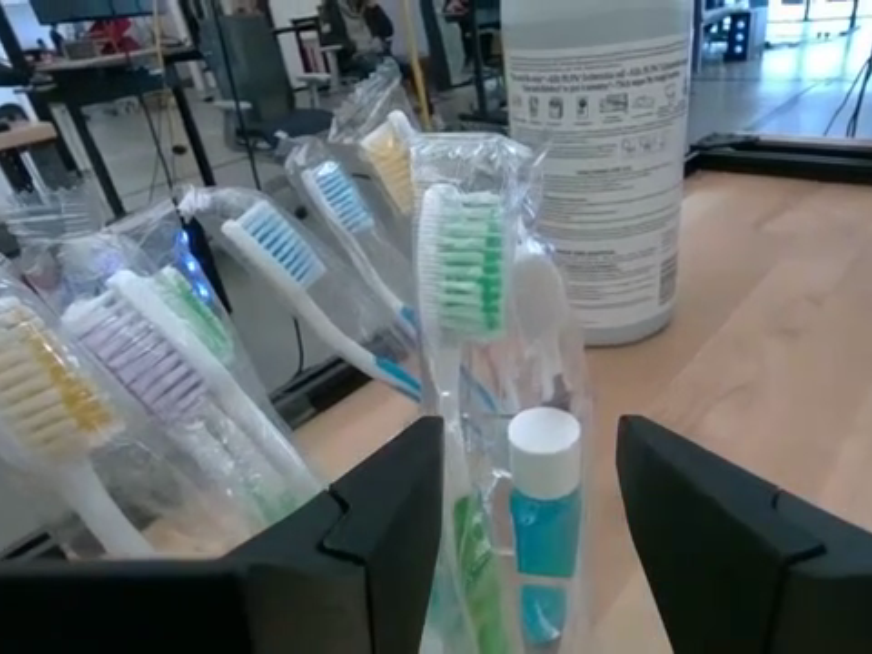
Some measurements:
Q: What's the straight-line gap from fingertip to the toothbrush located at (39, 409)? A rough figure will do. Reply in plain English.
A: Right now, the toothbrush located at (39, 409) is 8 centimeters from the gripper tips.
